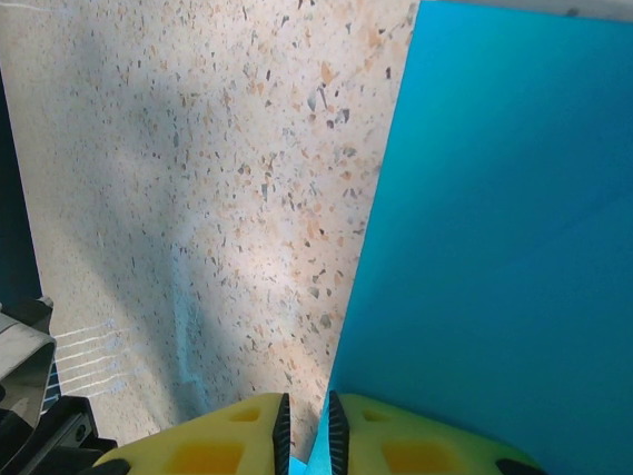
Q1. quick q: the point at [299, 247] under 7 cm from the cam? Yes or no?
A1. no

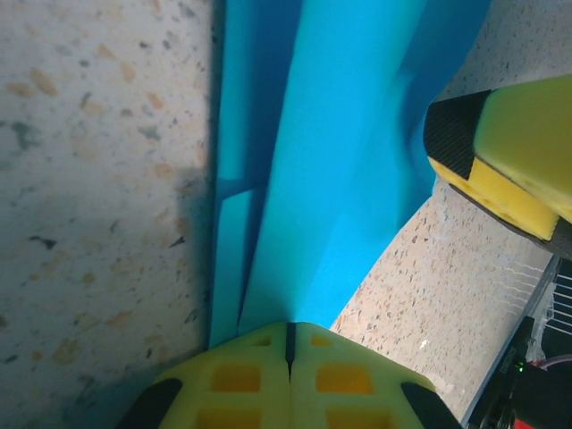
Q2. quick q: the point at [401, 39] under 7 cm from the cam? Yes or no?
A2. no

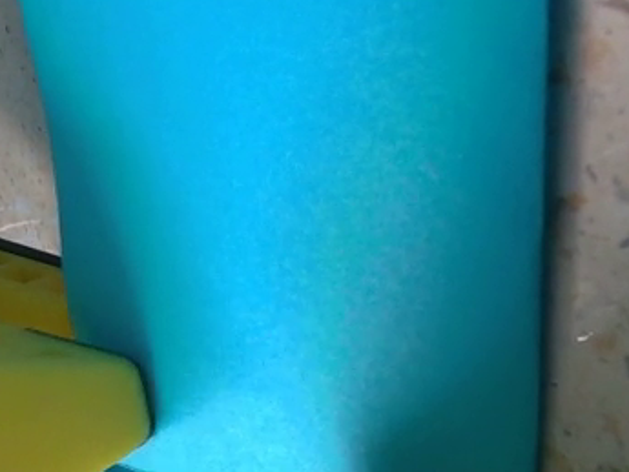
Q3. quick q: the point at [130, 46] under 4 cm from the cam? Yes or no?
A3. no

